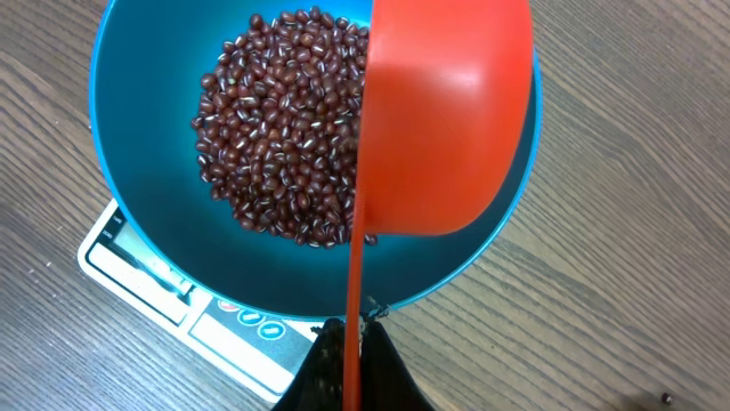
Given 4 cm, is the orange-red scoop at pixel x=445, y=114 nearer the camera than that? (yes/no)
no
From where this photo was taken, how far away is the point at x=386, y=364?
6.8 cm
the depth at the beans at pixel x=280, y=137?
17.8 cm
Looking at this photo, what's the depth of the point at x=310, y=148?
17.7 cm
Tell me how far it is between the orange-red scoop at pixel x=445, y=114 and the beans at pixel x=280, y=137.
10.5 cm
Let me know whether the point at x=80, y=107 is farther from the camera than 40 cm. (yes/no)
no
Need depth of the point at x=281, y=246 from the camera.
18.1 cm
How far are the point at x=274, y=210 and the point at x=383, y=238 from each other?
5.6 cm
